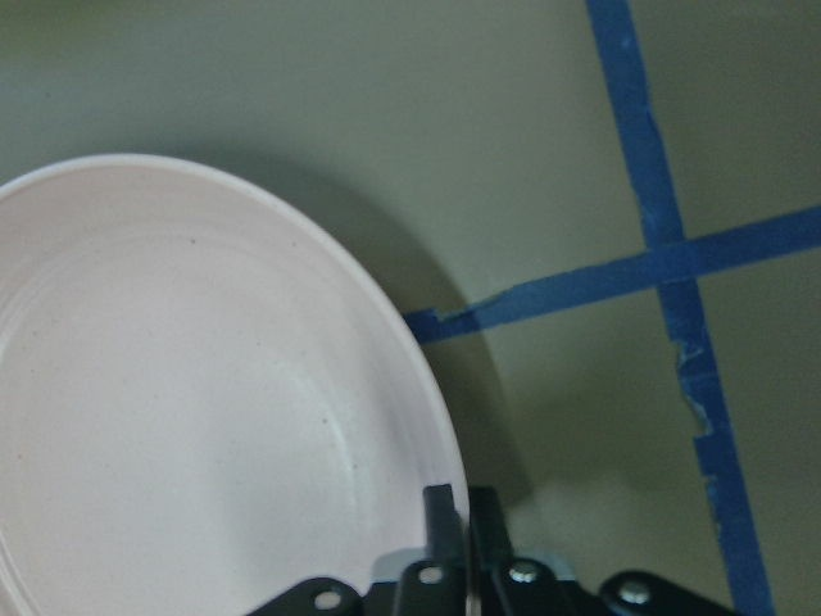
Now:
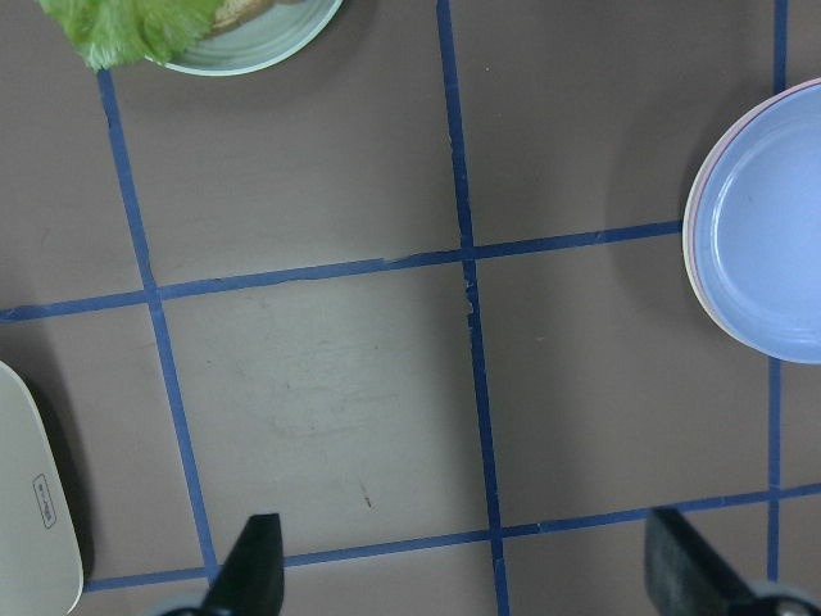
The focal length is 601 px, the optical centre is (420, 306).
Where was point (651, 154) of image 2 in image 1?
out of view
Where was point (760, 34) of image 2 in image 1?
out of view
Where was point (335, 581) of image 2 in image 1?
out of view
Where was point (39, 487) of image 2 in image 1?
out of view
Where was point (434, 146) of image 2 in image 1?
[558, 66]
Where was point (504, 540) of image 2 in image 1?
out of view
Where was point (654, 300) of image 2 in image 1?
out of view
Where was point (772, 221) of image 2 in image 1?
out of view
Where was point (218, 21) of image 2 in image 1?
out of view
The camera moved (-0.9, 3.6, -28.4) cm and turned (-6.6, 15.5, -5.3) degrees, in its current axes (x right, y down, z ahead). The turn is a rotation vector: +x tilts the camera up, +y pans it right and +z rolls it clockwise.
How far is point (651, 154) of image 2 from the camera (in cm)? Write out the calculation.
Match in image 1: out of view, so can't triangulate
Estimated depth ≈ 44.9 cm
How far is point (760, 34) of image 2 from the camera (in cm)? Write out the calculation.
Match in image 1: out of view, so can't triangulate
Estimated depth ≈ 43.0 cm
